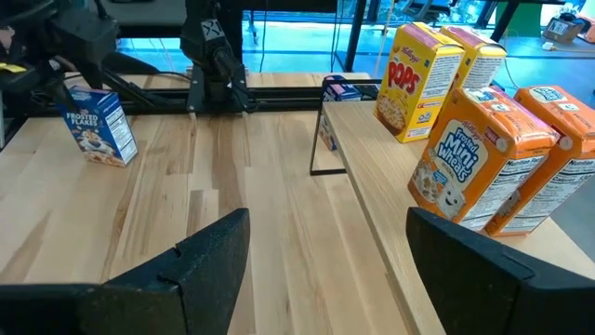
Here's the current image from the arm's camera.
Taking max over x of the image's centre point and the orange box near (567,168), which would be picked, the object or the centre?
Answer:
the object
With x growing to the right, is centre_x minus the orange box near (567,168)'s x less than zero?
Answer:
yes
